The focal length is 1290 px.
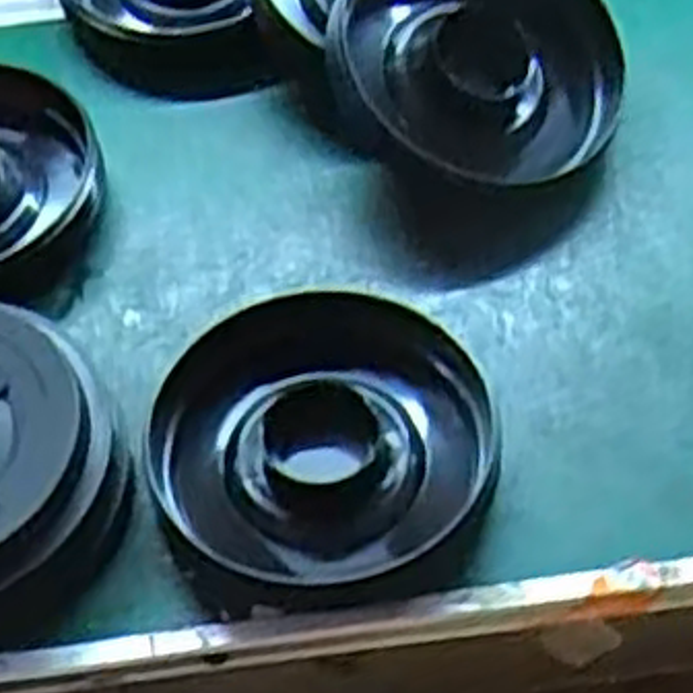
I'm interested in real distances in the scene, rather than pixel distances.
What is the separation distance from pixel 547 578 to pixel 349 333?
11.6cm

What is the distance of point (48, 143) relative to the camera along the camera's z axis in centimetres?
56.8

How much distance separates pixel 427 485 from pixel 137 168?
208mm

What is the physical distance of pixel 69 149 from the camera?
55.0 cm

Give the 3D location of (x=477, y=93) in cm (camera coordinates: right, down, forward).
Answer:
(5.4, -10.4, 54.1)

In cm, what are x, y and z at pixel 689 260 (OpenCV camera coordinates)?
(13.8, -3.4, 52.3)

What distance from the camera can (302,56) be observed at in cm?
59.2

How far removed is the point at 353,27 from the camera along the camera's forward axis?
556mm

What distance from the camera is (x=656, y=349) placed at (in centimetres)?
49.6

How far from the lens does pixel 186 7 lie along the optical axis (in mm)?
609

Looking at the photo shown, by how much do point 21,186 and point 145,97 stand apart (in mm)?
76

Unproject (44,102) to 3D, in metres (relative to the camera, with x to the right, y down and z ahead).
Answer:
(-0.128, -0.103, 0.550)

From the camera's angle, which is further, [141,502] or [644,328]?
[644,328]

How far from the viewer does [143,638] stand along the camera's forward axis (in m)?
0.428

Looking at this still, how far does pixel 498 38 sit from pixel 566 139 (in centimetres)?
5.0

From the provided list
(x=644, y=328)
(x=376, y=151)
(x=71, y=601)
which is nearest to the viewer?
(x=71, y=601)

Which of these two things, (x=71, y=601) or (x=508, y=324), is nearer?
(x=71, y=601)

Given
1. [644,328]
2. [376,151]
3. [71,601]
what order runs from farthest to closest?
[376,151] > [644,328] > [71,601]

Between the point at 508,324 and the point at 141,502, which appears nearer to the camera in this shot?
the point at 141,502

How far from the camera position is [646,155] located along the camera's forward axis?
0.554 meters

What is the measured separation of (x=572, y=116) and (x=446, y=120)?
0.052 m

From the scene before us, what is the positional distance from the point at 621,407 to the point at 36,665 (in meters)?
0.230

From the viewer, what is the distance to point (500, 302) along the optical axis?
51.3 centimetres
